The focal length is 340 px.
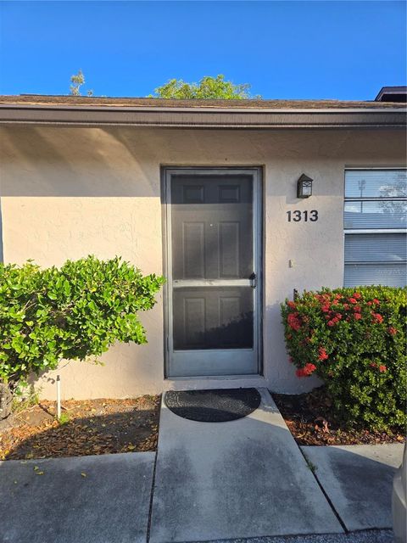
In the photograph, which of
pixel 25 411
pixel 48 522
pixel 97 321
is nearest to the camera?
pixel 48 522

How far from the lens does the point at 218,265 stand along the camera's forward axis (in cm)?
379

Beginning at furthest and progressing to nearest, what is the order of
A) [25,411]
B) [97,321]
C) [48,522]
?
[25,411], [97,321], [48,522]

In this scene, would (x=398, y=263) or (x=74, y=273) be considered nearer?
(x=74, y=273)

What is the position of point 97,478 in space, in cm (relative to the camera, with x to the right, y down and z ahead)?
(-74, 145, 238)

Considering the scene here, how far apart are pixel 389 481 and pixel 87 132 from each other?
3.87 meters

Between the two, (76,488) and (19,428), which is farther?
(19,428)

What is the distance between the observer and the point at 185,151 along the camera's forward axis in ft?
11.6

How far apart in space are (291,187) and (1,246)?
3.19 meters

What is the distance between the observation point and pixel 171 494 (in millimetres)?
2211

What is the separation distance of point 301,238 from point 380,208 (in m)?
0.97

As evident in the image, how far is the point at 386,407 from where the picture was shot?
2781 millimetres

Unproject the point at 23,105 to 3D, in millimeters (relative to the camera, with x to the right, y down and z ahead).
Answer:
(-1528, -1406, 2869)

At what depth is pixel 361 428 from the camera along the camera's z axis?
293cm

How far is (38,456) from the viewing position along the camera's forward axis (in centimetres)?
266

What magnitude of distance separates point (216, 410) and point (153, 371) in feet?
2.67

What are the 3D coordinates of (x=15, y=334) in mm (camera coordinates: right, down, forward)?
(-1437, 483, 2588)

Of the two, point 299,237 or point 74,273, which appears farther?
point 299,237

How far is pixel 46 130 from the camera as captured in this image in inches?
132

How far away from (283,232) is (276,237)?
93mm

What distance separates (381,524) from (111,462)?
182 centimetres

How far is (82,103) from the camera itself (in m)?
3.59

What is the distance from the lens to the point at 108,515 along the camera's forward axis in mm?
2043
